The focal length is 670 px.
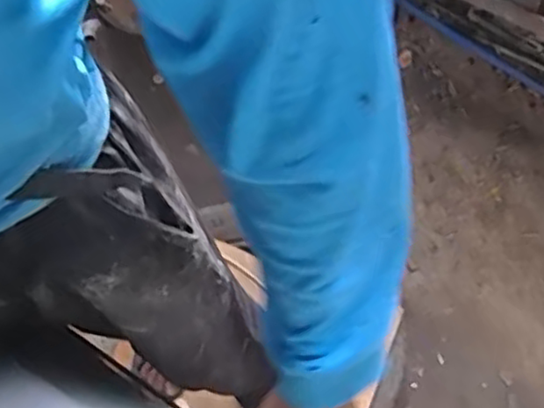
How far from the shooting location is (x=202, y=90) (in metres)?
0.346

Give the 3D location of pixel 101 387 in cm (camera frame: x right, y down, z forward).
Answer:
(-16.9, 18.5, 69.1)

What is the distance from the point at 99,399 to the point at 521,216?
118.8cm

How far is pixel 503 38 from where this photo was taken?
1730 mm

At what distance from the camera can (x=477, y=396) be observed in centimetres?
145.2

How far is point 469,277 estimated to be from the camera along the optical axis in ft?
5.039

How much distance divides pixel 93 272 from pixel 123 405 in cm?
16.6

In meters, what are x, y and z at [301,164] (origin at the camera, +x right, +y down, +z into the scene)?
(0.016, -0.020, 0.350)

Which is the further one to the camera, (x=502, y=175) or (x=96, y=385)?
(x=502, y=175)

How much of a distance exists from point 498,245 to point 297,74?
52.68 inches

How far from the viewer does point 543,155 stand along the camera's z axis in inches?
62.95

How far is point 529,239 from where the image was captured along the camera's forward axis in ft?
5.057

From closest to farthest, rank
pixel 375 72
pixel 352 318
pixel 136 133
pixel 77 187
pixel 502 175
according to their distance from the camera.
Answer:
pixel 375 72, pixel 352 318, pixel 77 187, pixel 136 133, pixel 502 175

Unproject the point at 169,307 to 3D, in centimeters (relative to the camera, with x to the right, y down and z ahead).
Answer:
(-10.0, 10.3, 67.6)

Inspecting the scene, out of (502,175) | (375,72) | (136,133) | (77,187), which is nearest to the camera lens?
(375,72)

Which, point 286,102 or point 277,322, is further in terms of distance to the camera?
point 277,322

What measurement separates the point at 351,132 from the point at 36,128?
0.646 feet

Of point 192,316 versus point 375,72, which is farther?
point 192,316

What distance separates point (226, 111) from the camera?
33.7 centimetres

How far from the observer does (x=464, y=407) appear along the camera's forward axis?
1.439 metres

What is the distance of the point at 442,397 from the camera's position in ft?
4.750

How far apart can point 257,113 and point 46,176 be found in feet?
0.695

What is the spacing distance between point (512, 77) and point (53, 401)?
1435mm
